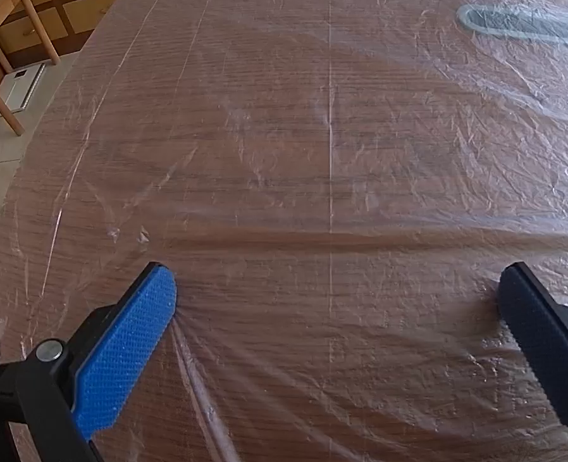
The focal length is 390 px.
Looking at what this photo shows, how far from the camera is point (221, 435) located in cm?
10.0

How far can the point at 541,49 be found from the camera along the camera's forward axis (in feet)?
0.505

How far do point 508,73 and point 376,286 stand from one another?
0.121 metres

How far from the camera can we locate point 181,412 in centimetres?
10.4

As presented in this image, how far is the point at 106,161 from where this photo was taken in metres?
0.147

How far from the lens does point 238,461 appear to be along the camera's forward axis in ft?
0.317

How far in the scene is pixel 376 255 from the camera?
11.9cm

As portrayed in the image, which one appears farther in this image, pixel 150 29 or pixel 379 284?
pixel 150 29

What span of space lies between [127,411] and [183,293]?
4.3 centimetres

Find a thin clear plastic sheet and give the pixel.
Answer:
(402,143)

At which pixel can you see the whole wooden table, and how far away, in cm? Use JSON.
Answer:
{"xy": [22, 193], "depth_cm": 14.5}

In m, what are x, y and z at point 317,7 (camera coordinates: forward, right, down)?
(0.180, 0.015, -0.116)

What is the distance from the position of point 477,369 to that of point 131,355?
94mm

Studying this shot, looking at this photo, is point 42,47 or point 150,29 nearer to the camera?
point 150,29

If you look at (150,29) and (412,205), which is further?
(150,29)

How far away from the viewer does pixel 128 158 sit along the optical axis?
0.480 ft

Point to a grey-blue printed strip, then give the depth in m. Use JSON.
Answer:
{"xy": [536, 25], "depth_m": 0.163}

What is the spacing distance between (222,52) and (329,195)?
0.308 feet

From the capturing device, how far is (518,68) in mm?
149

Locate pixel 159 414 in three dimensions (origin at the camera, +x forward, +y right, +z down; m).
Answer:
(0.104, -0.038, 0.056)
